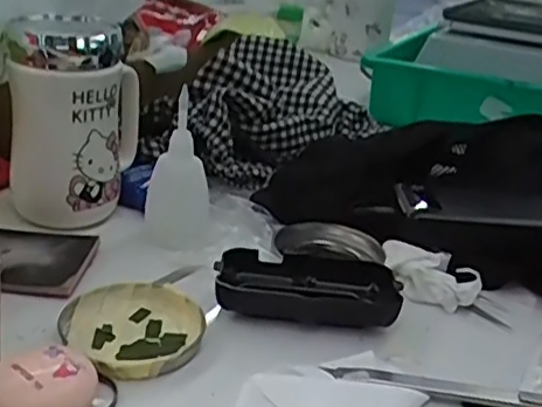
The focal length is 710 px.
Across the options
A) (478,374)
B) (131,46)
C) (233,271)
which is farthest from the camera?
(131,46)

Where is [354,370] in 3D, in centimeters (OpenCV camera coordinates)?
(4.5, 9.0, 38.5)

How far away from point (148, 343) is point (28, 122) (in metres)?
0.185

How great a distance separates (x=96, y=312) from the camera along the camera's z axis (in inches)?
16.08

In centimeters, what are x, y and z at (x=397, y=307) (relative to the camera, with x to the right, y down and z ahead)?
(7.3, 6.0, 40.8)

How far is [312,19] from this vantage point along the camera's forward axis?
1.246m

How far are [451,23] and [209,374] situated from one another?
66.1cm

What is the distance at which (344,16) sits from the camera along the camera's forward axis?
3.666 ft

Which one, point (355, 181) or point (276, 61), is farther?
point (276, 61)

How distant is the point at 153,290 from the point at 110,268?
0.084 meters

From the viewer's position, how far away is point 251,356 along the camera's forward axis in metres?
0.384

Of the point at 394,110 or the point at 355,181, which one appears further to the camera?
the point at 394,110

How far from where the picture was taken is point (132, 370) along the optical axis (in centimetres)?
35.9

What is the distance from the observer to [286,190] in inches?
24.11

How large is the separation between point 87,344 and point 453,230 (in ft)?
0.839

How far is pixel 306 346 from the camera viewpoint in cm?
39.8

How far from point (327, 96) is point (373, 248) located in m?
0.213

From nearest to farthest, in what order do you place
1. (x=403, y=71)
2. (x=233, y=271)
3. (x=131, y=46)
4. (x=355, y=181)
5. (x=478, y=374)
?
1. (x=478, y=374)
2. (x=233, y=271)
3. (x=355, y=181)
4. (x=131, y=46)
5. (x=403, y=71)

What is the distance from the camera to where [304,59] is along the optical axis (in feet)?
2.366

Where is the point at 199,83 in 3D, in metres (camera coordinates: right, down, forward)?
(-0.062, -0.103, 0.607)

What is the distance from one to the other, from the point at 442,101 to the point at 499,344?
15.58 inches

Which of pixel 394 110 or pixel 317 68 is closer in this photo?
pixel 317 68

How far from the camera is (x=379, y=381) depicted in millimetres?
377
